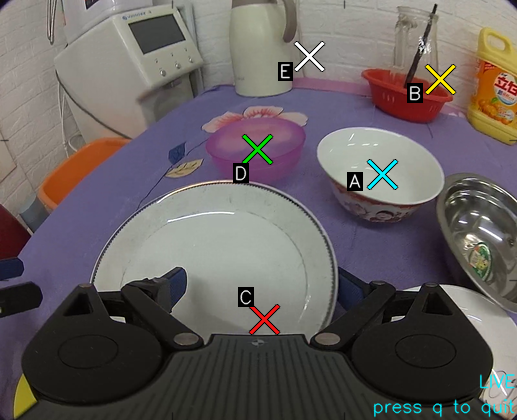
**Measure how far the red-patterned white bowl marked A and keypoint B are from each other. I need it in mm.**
Estimated: 424 mm.

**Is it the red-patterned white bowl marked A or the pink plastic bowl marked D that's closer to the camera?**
The closer one is the red-patterned white bowl.

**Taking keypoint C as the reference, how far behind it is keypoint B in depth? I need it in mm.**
Close to 245 mm.

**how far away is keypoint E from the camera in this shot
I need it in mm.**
It's about 482 mm away.

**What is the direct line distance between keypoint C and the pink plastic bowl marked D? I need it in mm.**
I'd say 197 mm.

